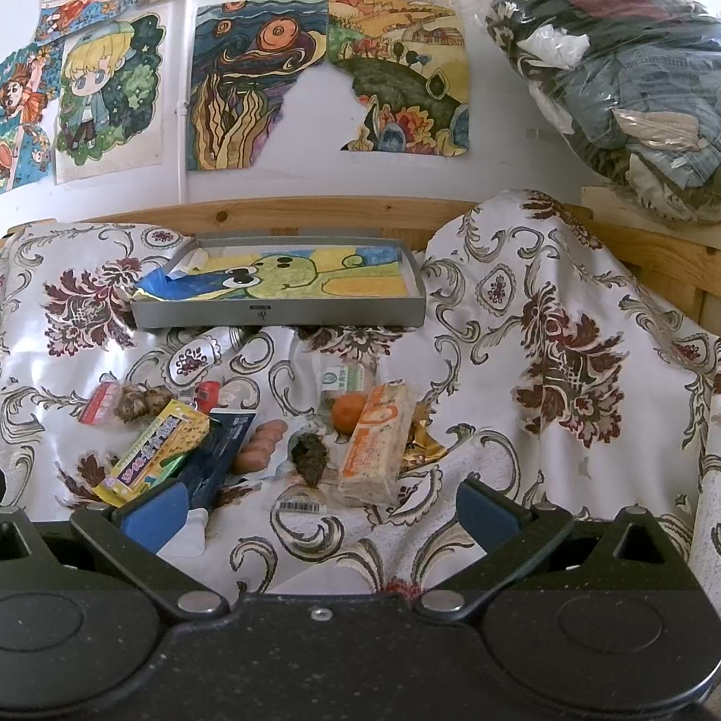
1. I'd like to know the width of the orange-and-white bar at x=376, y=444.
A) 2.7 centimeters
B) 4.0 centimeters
B) 4.0 centimeters
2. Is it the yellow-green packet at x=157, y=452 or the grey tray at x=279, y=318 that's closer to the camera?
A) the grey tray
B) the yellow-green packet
B) the yellow-green packet
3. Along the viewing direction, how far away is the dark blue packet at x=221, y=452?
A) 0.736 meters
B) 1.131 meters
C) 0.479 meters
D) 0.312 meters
D) 0.312 meters
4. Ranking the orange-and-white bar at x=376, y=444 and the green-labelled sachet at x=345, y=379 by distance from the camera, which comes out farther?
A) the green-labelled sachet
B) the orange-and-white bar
A) the green-labelled sachet
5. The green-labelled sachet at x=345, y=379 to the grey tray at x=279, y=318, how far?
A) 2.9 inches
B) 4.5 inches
B) 4.5 inches
